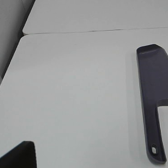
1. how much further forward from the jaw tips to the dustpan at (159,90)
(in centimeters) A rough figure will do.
38
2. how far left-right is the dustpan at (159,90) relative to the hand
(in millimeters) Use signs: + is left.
-133
